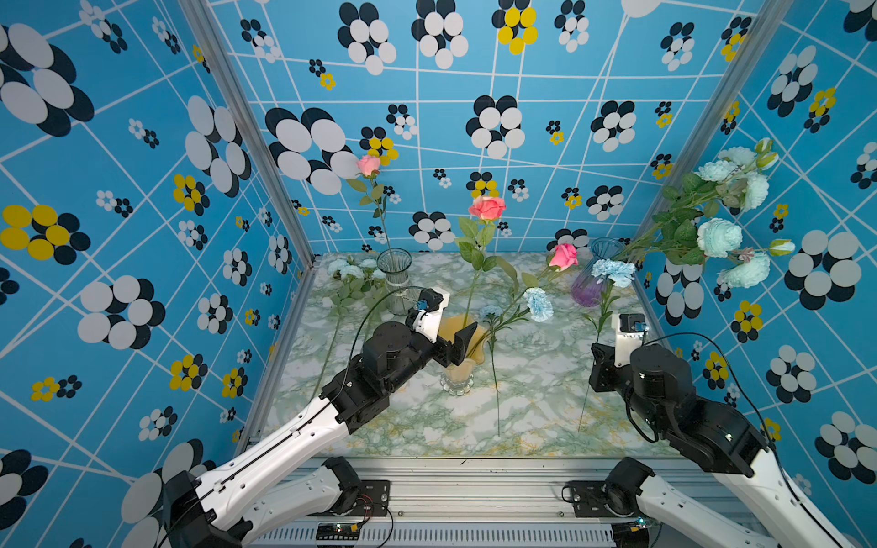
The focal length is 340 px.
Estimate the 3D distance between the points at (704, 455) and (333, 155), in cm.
103.4
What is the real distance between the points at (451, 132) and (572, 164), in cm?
37.0
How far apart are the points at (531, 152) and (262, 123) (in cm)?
73.8
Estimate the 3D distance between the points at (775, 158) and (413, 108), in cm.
77.2
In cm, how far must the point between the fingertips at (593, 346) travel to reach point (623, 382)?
13.2
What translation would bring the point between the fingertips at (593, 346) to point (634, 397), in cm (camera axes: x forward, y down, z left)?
-15.5, 5.2, 0.2
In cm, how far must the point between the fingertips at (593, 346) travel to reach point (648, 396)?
20.3
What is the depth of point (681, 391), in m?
0.451
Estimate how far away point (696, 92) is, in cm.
83.0
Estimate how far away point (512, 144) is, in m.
0.945
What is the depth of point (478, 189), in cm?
105.9
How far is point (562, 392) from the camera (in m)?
0.918
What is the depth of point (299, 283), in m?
1.218
